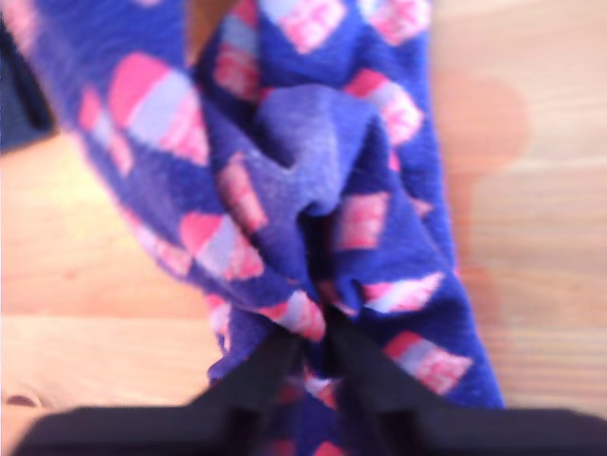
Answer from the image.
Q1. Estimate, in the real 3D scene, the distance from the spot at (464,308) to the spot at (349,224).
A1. 3.8 centimetres

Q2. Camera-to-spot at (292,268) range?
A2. 9.8 centimetres

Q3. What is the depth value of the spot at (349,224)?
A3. 10.4 centimetres

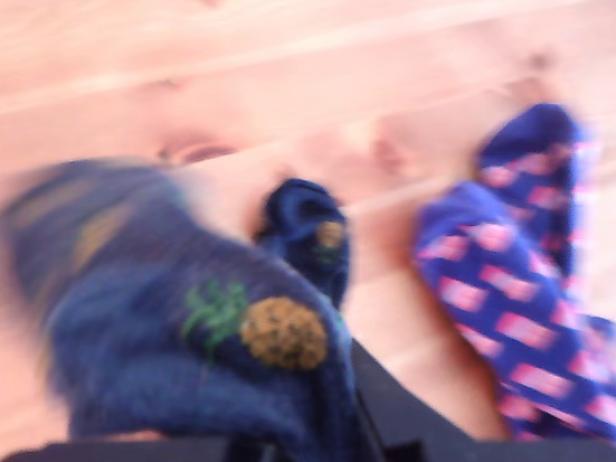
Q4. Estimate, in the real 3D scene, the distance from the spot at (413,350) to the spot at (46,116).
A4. 23.0 centimetres

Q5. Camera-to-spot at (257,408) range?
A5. 8.8 centimetres

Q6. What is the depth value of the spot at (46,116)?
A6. 24.1 centimetres

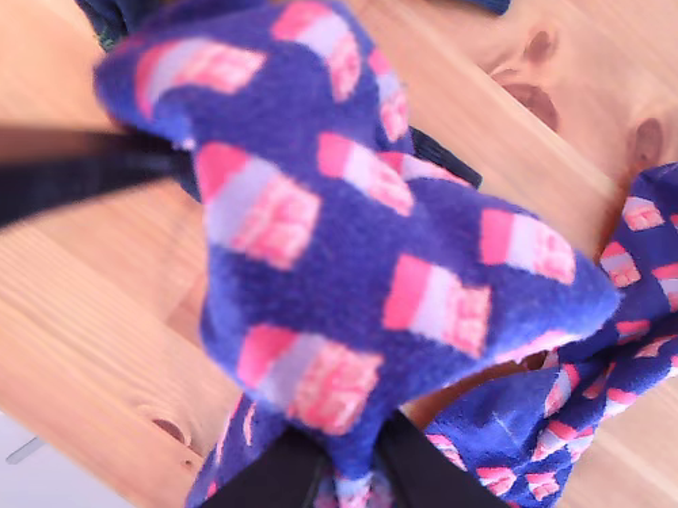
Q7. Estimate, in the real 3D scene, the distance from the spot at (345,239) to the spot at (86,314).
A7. 23.6 centimetres

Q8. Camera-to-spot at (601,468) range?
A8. 30.5 centimetres

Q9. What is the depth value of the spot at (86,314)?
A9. 29.6 centimetres

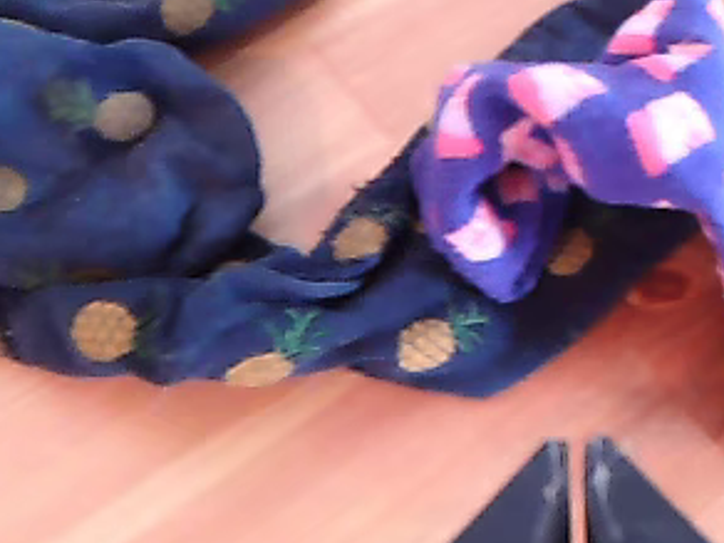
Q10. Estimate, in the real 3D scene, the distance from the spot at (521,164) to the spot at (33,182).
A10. 11.7 centimetres

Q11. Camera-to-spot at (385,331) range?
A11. 28.3 centimetres

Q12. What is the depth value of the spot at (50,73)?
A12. 27.8 centimetres

